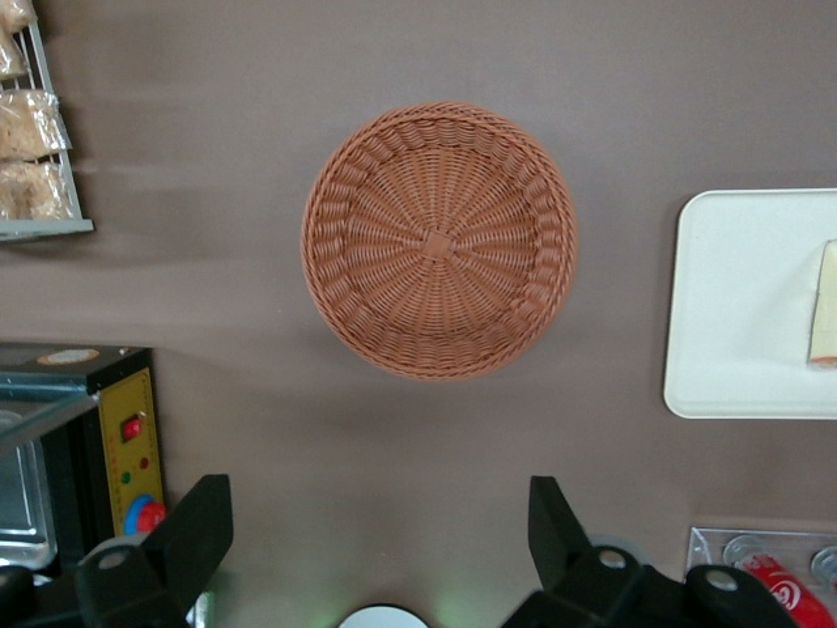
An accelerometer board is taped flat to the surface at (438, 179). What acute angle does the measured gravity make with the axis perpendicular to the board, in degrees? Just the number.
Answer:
3
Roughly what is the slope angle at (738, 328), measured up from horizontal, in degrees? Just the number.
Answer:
0
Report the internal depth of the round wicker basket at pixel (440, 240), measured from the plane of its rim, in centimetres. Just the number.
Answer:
5
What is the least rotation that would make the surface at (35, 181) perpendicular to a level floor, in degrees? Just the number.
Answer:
83
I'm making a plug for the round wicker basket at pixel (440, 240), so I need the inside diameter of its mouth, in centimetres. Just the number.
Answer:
27
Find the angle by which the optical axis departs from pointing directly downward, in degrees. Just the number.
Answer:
13
